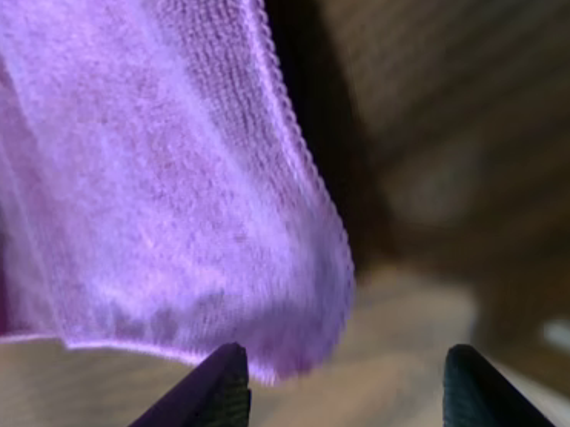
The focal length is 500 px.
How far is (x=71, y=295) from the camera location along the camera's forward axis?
0.724 feet

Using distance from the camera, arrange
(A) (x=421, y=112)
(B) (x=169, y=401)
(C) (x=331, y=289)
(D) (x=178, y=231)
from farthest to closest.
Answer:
(D) (x=178, y=231) → (C) (x=331, y=289) → (A) (x=421, y=112) → (B) (x=169, y=401)

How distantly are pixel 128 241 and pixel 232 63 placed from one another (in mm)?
88

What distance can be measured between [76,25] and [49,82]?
0.031m

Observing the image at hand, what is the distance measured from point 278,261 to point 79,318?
0.127 metres

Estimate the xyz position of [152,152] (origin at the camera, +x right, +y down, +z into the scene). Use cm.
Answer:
(-3.8, -1.8, 15.3)

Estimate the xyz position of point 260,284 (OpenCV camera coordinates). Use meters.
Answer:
(-0.006, 0.019, 0.136)

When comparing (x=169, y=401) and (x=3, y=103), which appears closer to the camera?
(x=169, y=401)

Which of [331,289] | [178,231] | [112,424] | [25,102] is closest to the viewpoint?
[331,289]

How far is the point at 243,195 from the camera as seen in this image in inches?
5.07

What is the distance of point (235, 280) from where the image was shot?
0.143 metres

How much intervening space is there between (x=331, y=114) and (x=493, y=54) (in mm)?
38

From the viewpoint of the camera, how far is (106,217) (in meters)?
0.184

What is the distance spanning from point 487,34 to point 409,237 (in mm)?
43

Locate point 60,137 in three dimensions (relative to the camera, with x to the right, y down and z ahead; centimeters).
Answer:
(-8.1, -2.8, 19.1)

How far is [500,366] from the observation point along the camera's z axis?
0.316 feet

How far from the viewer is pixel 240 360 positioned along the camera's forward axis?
0.091 meters

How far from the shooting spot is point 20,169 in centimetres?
22.1

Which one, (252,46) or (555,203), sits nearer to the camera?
(555,203)

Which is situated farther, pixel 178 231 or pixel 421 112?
pixel 178 231

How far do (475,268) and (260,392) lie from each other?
8.9 cm

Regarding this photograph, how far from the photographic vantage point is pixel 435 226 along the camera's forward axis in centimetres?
9.8

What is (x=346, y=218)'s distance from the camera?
11.4 cm
